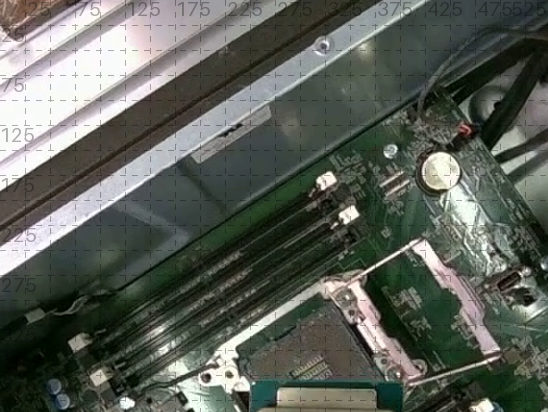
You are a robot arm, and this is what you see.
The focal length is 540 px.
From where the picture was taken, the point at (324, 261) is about 0.279 m away.
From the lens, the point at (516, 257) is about 0.275 m away.
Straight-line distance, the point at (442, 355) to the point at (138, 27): 0.255 m.
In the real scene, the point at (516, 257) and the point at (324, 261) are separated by 0.101 m, point to point.
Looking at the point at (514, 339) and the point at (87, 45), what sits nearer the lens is the point at (514, 339).
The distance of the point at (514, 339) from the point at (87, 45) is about 0.294 m.
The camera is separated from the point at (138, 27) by 0.331 m.
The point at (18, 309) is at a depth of 0.223 m.
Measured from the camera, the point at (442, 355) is 0.270 m away.
